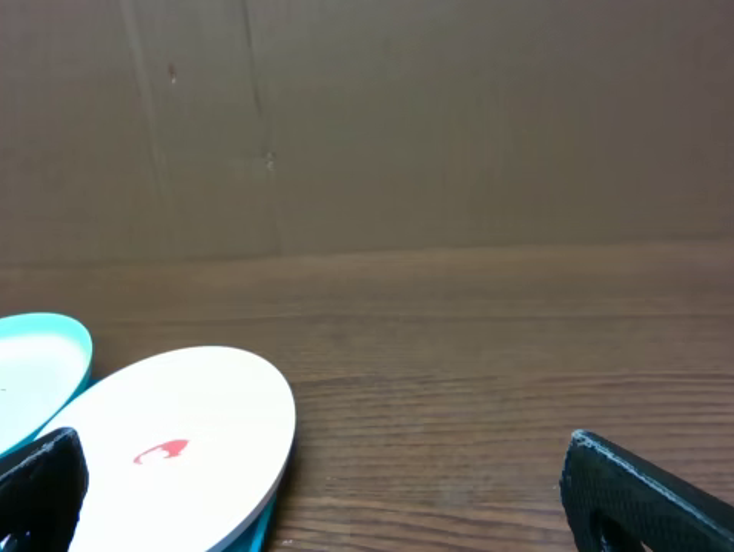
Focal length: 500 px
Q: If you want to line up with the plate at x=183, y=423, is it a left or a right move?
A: left
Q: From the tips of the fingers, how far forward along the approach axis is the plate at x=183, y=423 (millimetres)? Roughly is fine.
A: around 203 mm
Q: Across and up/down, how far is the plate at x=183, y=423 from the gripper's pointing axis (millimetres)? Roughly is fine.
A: left 98 mm / down 171 mm
